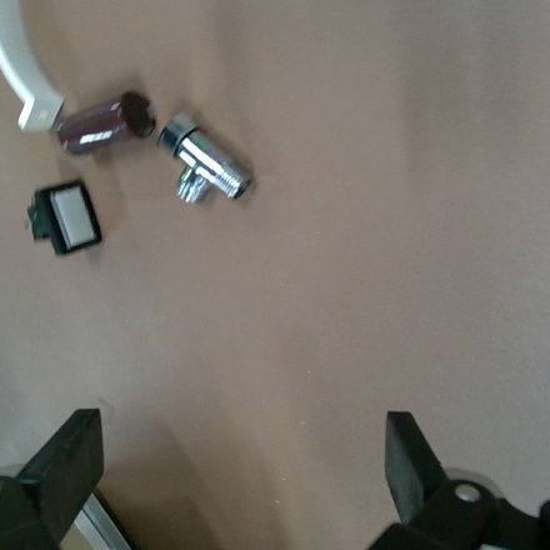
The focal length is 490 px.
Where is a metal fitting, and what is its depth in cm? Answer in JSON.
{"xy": [210, 169], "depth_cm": 27.7}
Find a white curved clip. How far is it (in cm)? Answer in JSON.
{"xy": [35, 111], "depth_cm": 32.6}
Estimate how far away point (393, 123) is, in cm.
24.3
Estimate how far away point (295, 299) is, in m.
0.303
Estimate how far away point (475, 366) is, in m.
0.264
